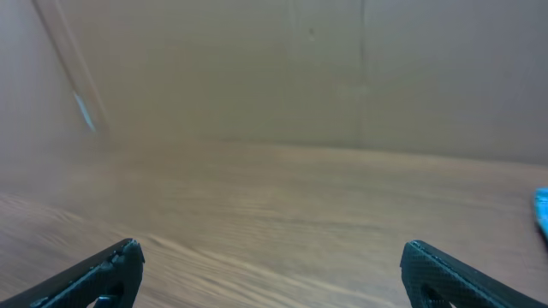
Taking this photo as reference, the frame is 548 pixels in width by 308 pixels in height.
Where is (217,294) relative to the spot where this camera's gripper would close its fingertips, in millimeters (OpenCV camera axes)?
(-62, 127, 220)

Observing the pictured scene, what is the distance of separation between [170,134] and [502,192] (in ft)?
2.595

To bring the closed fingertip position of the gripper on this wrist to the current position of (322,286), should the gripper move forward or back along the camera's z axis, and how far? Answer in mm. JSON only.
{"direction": "forward", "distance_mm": 218}

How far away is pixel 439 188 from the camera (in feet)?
1.512

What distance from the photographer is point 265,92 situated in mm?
665

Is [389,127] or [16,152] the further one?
[16,152]

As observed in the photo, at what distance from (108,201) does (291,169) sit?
35.5 centimetres

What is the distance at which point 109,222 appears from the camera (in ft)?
1.496

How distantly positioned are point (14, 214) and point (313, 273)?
55.2cm

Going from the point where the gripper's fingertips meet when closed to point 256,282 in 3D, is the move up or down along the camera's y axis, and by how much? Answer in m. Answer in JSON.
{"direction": "down", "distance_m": 0.118}

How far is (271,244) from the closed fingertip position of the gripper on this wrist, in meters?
0.298

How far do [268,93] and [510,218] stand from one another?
1.635 feet

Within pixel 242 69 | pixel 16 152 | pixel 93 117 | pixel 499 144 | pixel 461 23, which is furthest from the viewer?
pixel 93 117

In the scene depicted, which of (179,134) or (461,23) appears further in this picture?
(179,134)

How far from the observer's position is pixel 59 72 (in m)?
0.893

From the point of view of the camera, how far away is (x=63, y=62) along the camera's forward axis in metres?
0.889

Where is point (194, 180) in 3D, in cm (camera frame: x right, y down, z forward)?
(-15.6, 5.6, 56.5)

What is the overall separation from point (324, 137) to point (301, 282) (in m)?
0.396

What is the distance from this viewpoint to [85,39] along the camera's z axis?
2.653ft

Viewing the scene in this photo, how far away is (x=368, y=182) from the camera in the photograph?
497 millimetres

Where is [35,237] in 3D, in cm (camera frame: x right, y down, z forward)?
(-37.5, 13.5, 43.8)

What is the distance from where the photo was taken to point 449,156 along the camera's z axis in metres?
0.555

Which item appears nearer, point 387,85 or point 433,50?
point 433,50

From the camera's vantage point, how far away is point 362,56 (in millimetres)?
551

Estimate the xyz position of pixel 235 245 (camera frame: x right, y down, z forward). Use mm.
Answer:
(-50, 128, 384)

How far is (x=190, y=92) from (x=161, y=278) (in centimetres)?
52.1

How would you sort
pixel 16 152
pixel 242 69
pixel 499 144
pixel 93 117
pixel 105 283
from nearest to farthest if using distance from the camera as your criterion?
pixel 105 283 → pixel 499 144 → pixel 242 69 → pixel 16 152 → pixel 93 117
